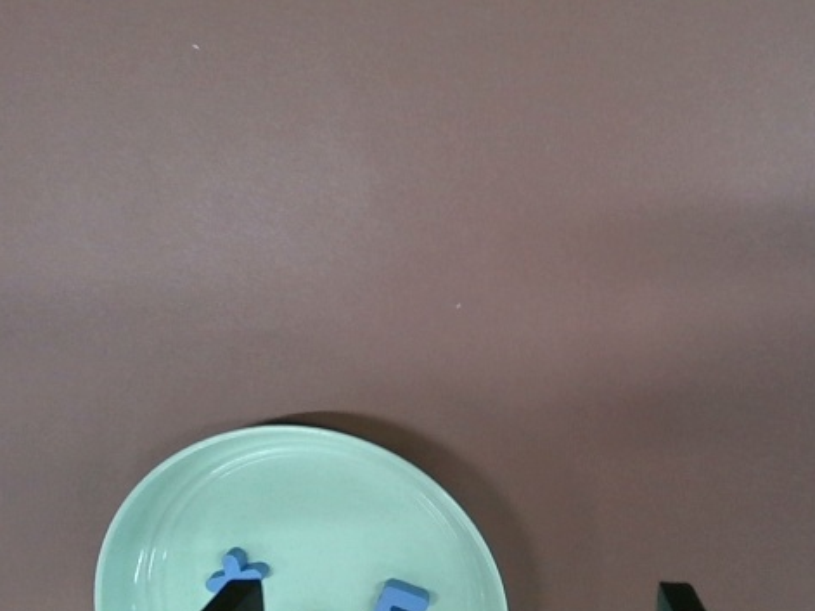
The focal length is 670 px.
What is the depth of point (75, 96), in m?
0.296
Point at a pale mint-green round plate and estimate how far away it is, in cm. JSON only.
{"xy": [345, 518], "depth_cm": 33.0}
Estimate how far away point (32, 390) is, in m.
0.326
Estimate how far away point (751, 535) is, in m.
0.332
